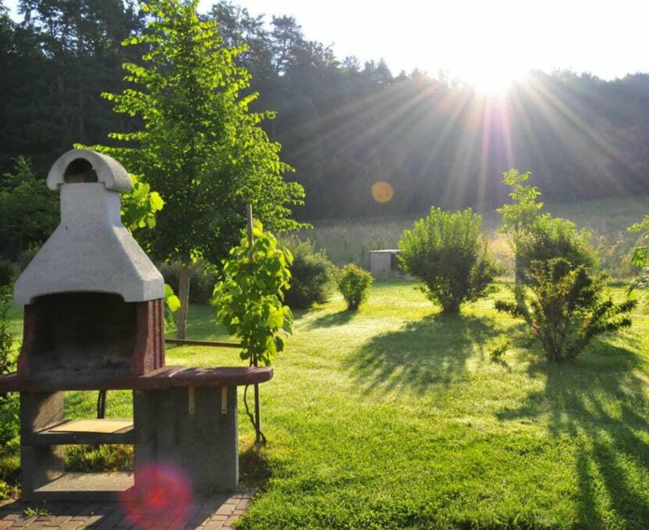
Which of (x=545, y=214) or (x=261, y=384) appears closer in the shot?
(x=261, y=384)

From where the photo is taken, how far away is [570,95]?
7044 cm

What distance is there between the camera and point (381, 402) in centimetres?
731

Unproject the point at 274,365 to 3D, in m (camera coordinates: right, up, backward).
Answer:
(-0.78, -1.58, -9.66)

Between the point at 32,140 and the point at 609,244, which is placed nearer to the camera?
the point at 609,244

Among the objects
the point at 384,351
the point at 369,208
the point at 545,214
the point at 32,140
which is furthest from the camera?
the point at 369,208

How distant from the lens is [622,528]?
4133mm

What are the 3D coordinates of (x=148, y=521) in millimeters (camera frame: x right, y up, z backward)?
(-1243, -1807, -4355)

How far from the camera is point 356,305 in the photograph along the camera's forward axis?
17.1 m

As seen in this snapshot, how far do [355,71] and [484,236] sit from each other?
50727 mm

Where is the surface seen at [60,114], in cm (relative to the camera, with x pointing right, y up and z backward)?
(-1807, 1032, -4228)

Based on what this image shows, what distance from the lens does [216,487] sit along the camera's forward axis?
4887mm

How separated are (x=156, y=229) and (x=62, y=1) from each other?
41616mm

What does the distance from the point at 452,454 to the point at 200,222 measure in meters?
6.95

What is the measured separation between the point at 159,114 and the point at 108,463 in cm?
742

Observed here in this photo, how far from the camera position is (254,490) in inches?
193

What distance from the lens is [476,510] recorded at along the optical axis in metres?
4.37

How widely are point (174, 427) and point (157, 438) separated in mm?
157

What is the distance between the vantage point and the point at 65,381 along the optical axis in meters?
4.48

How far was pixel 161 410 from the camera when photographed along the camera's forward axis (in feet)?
16.0

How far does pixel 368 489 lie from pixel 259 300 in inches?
73.8

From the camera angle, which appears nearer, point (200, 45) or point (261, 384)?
point (261, 384)

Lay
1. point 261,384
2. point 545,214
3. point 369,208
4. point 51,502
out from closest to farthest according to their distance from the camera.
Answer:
point 51,502
point 261,384
point 545,214
point 369,208
